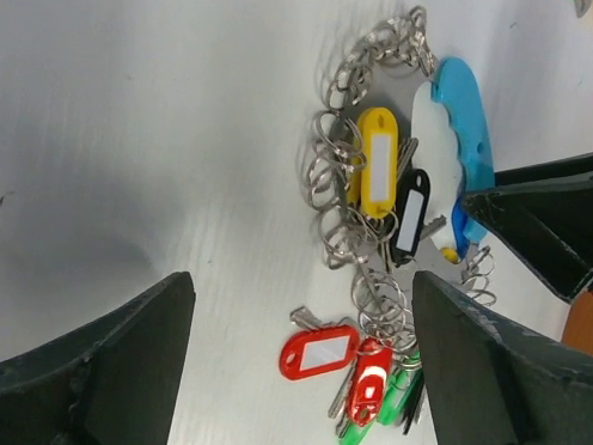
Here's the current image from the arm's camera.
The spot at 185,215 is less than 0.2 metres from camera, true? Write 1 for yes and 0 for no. 1
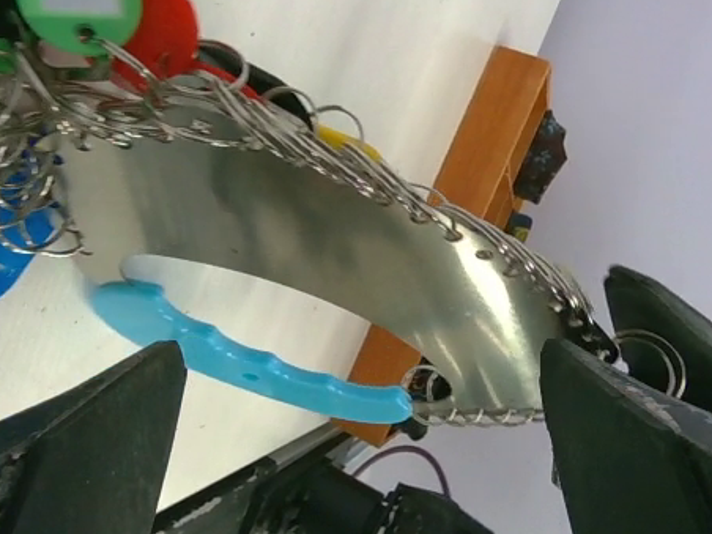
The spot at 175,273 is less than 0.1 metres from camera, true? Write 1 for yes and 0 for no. 0
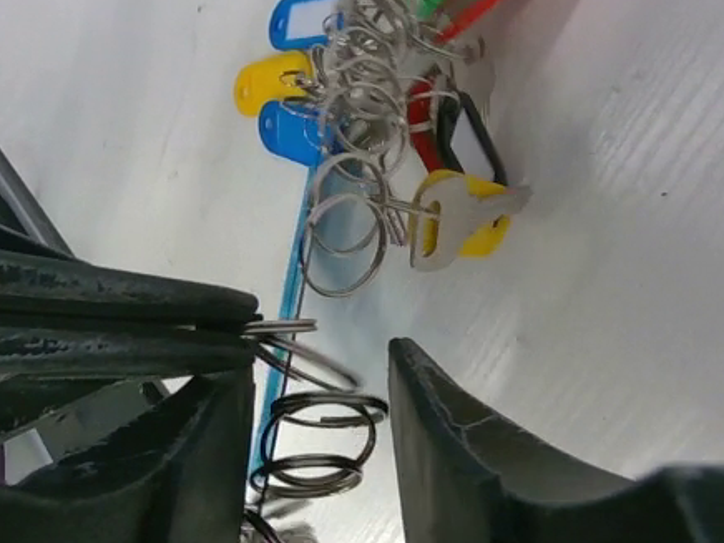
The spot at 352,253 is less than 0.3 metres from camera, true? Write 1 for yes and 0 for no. 1
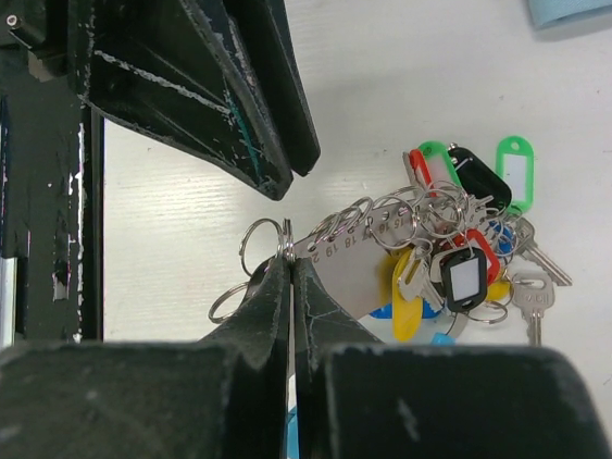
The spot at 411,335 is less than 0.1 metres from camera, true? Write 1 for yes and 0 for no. 0
